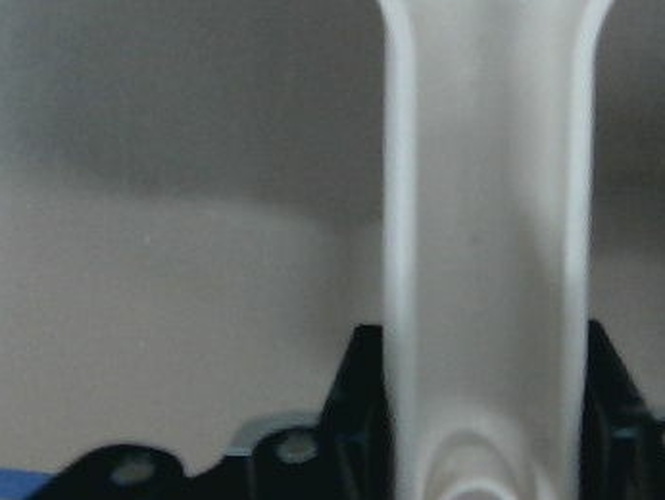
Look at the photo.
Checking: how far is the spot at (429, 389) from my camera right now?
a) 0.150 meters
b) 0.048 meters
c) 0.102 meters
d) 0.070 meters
a
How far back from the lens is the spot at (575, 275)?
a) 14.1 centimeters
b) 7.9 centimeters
a
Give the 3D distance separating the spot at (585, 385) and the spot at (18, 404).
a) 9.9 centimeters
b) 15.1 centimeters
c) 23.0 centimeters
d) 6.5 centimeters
b
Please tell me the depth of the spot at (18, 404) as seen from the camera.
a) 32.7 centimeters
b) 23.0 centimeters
b
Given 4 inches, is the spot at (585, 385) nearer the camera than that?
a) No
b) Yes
a
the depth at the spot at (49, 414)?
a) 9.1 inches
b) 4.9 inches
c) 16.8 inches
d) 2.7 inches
a
